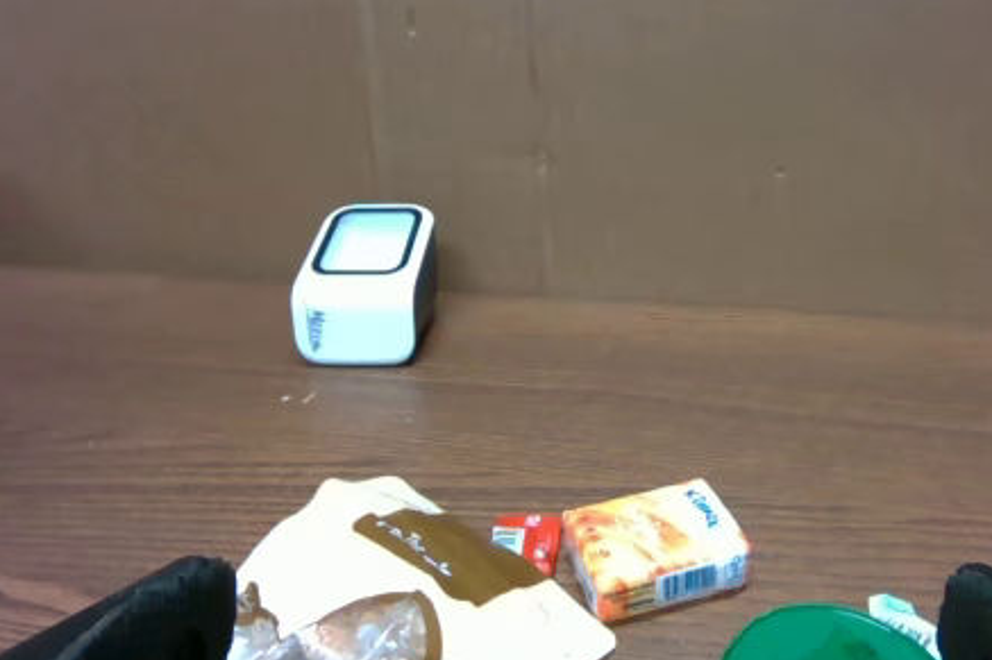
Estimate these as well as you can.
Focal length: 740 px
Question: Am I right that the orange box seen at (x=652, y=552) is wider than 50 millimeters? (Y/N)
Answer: Y

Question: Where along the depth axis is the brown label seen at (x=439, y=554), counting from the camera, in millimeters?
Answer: 319

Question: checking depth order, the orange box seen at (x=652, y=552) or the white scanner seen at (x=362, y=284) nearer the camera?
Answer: orange box

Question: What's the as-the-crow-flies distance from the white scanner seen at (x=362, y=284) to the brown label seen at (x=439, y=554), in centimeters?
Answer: 26.2

